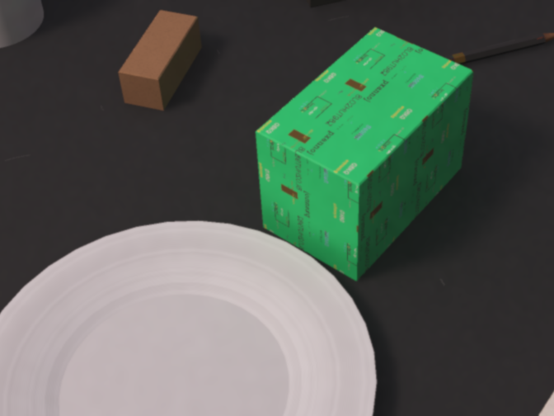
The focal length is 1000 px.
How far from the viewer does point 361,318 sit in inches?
21.82

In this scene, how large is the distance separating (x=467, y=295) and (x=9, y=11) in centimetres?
39.7

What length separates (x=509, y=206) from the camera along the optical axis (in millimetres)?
626

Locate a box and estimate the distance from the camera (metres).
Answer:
[160, 60], 0.692 metres

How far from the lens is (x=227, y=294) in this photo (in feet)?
1.913

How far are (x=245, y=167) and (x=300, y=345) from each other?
0.498ft

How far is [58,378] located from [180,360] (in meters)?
0.067

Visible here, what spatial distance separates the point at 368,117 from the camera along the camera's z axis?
56.5 centimetres

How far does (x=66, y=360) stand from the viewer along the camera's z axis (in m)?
0.558

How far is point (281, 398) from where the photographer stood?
0.536 metres

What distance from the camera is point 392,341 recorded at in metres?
0.562

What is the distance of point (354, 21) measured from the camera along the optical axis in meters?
0.760

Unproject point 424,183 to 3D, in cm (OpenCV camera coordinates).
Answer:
(9.0, -1.5, 60.8)

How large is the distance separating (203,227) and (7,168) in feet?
0.503

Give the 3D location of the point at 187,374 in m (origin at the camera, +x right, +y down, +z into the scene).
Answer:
(-0.049, 0.091, 0.549)
